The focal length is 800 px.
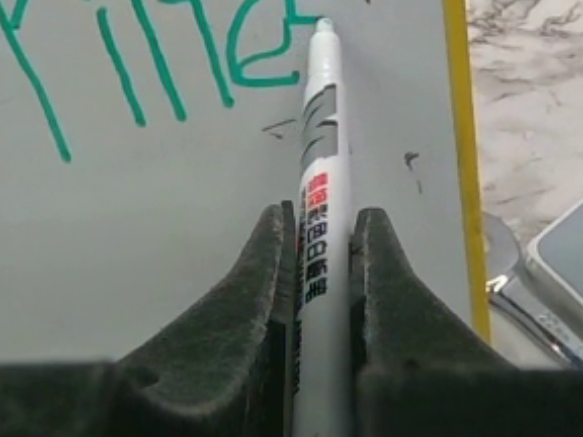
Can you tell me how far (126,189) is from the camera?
236mm

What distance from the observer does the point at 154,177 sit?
234mm

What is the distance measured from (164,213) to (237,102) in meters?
0.046

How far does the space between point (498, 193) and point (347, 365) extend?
32.3 cm

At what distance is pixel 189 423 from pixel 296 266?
0.071 meters

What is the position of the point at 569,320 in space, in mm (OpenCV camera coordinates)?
(130, 48, 366)

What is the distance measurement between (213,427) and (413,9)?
154mm

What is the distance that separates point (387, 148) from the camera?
220mm

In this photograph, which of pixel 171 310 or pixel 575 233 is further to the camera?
pixel 575 233

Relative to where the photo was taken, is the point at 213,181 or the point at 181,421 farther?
the point at 213,181

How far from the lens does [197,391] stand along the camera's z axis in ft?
0.245

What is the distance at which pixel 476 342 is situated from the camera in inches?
3.50

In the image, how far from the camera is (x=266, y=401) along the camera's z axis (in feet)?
0.282

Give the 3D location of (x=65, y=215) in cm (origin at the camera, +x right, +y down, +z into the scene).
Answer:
(-6.6, -0.2, 24.1)

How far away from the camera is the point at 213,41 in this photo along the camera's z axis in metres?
0.204

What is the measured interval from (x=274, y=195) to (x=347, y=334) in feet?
0.417

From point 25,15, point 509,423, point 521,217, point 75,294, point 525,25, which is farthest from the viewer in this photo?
point 525,25

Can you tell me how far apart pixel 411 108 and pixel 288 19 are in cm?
4.1

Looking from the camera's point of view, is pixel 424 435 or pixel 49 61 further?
pixel 49 61

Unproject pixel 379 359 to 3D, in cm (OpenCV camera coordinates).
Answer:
(0.9, 1.4, 8.4)

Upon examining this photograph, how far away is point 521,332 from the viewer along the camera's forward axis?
374 millimetres

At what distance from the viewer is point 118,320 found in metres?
0.268

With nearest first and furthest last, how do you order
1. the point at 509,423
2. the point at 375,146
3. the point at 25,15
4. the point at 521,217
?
the point at 509,423, the point at 25,15, the point at 375,146, the point at 521,217
